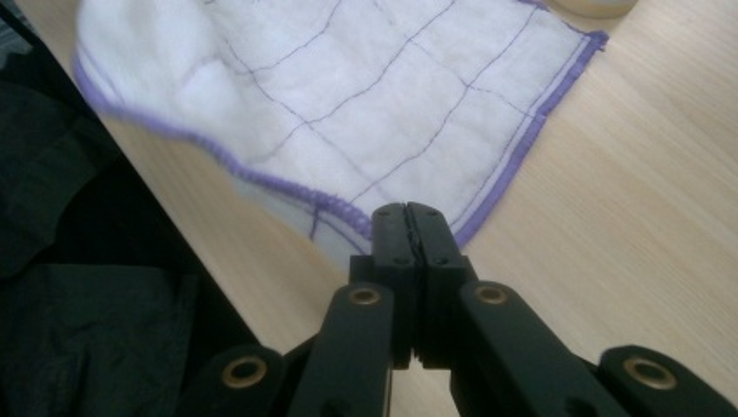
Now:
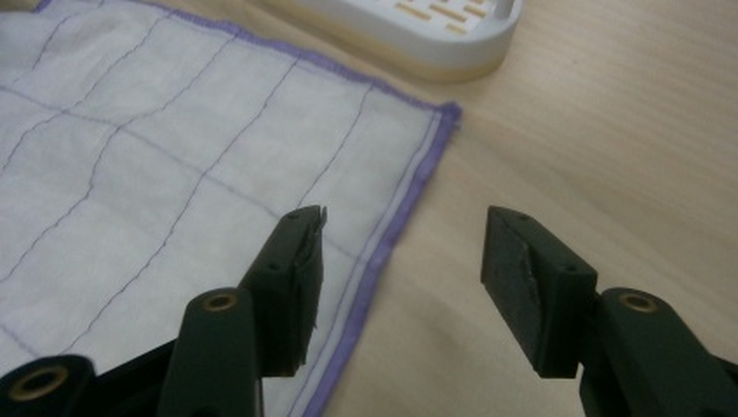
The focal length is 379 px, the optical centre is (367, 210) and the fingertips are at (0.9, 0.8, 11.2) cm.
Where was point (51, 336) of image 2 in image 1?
[306, 109]
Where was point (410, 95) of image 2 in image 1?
[563, 20]
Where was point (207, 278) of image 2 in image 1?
[414, 108]
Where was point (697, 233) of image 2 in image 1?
out of view
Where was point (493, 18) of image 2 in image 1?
out of view
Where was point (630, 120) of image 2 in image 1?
[727, 70]
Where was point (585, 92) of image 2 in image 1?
[695, 44]
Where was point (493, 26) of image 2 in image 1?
out of view
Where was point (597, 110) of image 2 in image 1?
[702, 58]
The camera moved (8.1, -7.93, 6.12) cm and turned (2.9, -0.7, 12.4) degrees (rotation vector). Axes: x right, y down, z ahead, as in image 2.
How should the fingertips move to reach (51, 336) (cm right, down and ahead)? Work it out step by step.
Match in image 1: (306, 109)
Lens distortion: small
With the camera's turn undone = (306, 109) rotated by (-2.9, 0.7, -12.4) degrees = (293, 144)
Parallax in x = 293 − 51 = 242 px
Pixels from centre = 293 − 367 = -74 px
Depth = (focal length × move right − pixels from centre × move ahead) / parallax = (379 × 8.1 − (-74) × 6.12) / 242 = (3069.9 − (-452.88)) / 242 = 3522.78 / 242 = 14.6 cm
Right of the camera = (x − centre x) × depth / focal length = (51 − 367) × 14.6 / 379 = -12.2 cm
Down from the camera = (y − centre y) × depth / focal length = (336 − 210) × 14.6 / 379 = 4.9 cm
From the fingertips = (right, down, depth) − fingertips = (-12.2, 4.9, 14.6) − (0.9, 0.8, 11.2) = (-13.1, 4.1, 3.4) cm
If I closed now, would that point be between the fingertips? no
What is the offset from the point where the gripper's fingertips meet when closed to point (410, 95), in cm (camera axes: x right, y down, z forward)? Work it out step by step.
Match in image 1: (563, 20)
Lens distortion: small
With the camera's turn undone = (563, 20) rotated by (-2.9, 0.7, -12.4) degrees = (521, 5)
Parallax in x = 521 − 410 = 111 px
Pixels from centre = 521 − 367 = 154 px
Depth = (focal length × move right − pixels from centre × move ahead) / parallax = (379 × 8.1 − 154 × 6.12) / 111 = (3069.9 − 942.48) / 111 = 2127.42 / 111 = 19.2 cm
Right of the camera = (x − centre x) × depth / focal length = (410 − 367) × 19.2 / 379 = 2.2 cm
Down from the camera = (y − centre y) × depth / focal length = (95 − 210) × 19.2 / 379 = -5.8 cm
From the fingertips = (right, down, depth) − fingertips = (2.2, -5.8, 19.2) − (0.9, 0.8, 11.2) = (1.3, -6.6, 8.0) cm
If I closed now, would that point be between the fingertips? no
